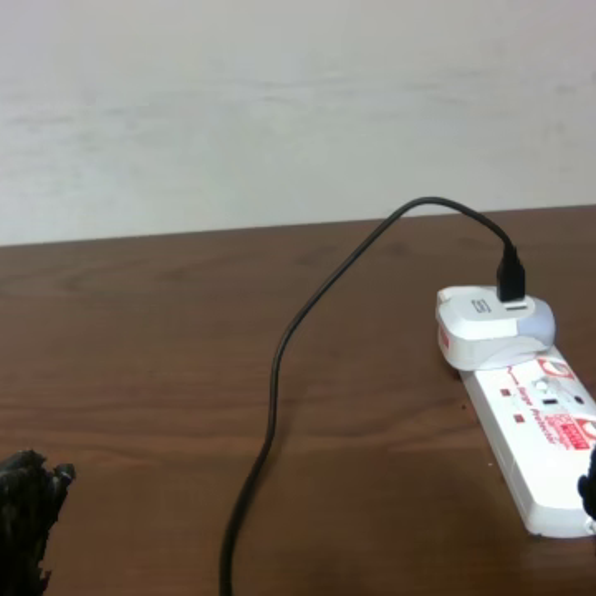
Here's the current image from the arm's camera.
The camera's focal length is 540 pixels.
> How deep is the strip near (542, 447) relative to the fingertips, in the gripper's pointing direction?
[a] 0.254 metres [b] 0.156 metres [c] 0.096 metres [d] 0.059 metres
[b] 0.156 metres
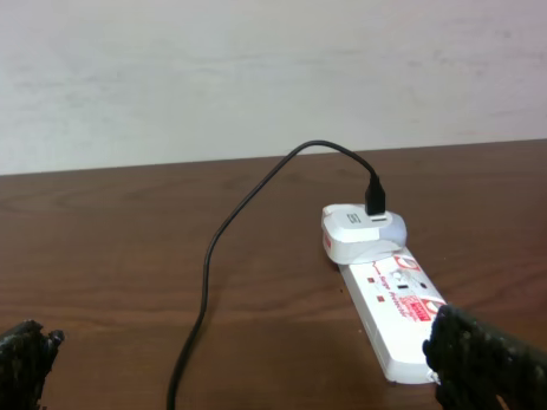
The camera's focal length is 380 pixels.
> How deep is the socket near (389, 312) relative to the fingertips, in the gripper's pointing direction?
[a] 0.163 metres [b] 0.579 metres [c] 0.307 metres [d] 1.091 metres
[a] 0.163 metres
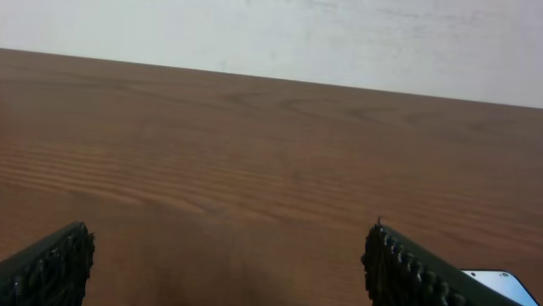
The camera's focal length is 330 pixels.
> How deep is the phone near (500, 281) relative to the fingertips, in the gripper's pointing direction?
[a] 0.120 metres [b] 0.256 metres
[a] 0.120 metres
